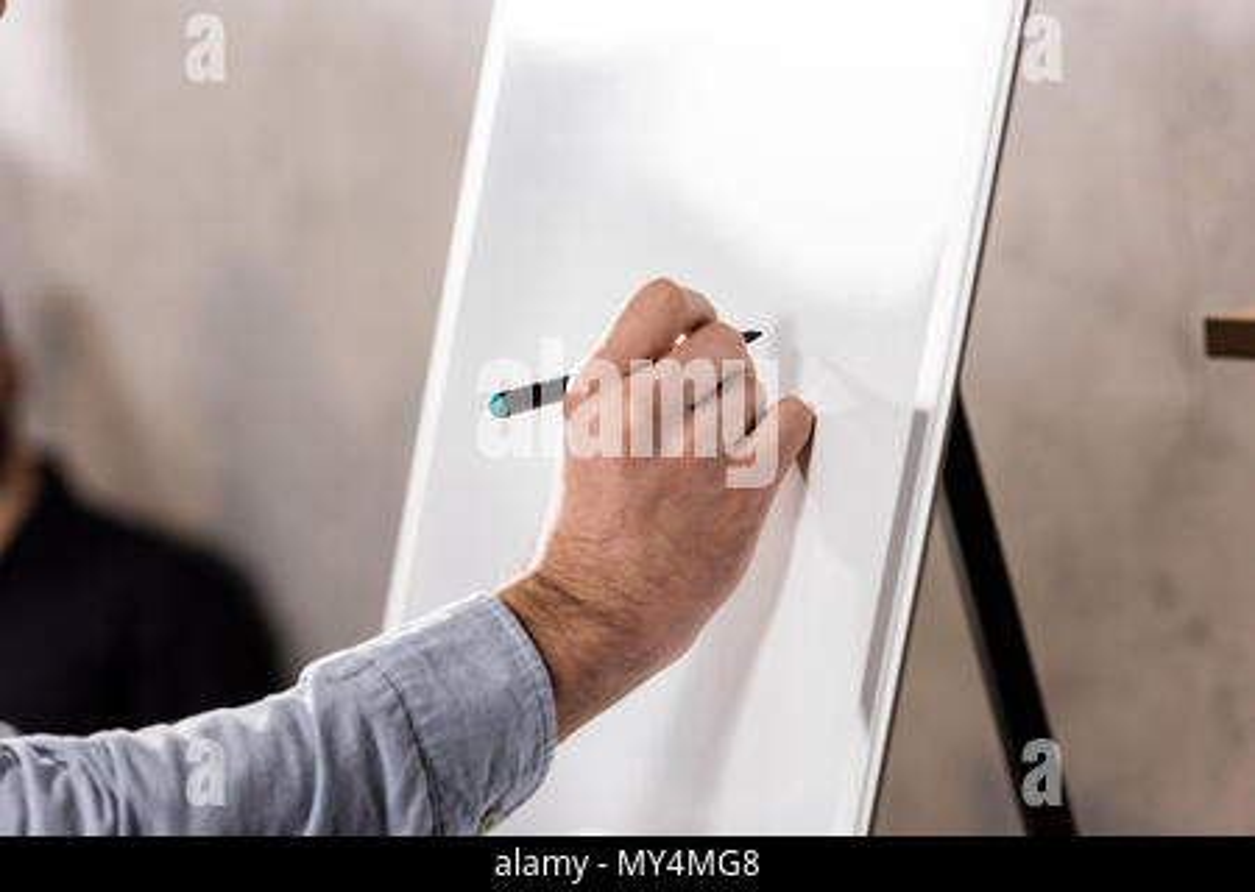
Determine whether the shirt cuff is narrower than 30 millimeters. Write 1 for yes and 0 for no. 0
how wide the metal rod is? Best guess: 25 millimeters.
What's the depth to the shirt cuff? It's about 936 millimeters away.
